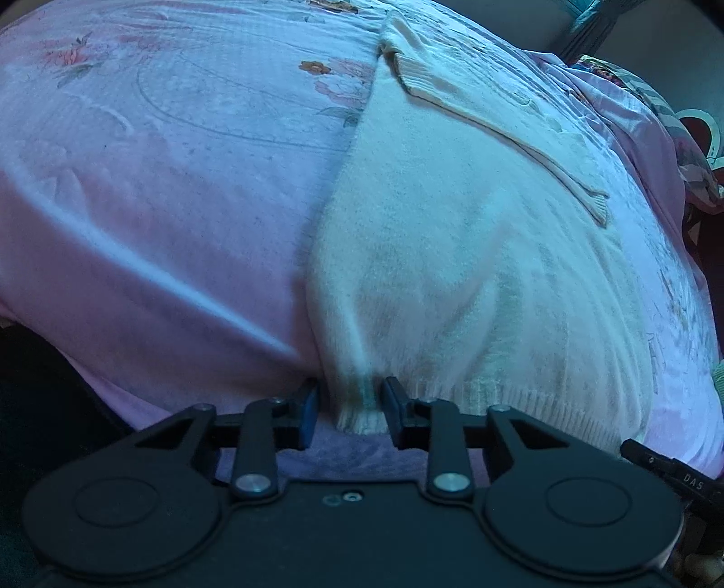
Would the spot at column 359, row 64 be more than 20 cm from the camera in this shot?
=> yes
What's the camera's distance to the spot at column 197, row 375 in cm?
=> 12.2
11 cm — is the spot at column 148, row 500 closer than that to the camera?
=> yes
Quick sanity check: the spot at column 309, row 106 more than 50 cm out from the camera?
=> no
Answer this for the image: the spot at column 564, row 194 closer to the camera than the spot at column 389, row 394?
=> no
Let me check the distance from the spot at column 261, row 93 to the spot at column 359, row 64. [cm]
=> 14.4
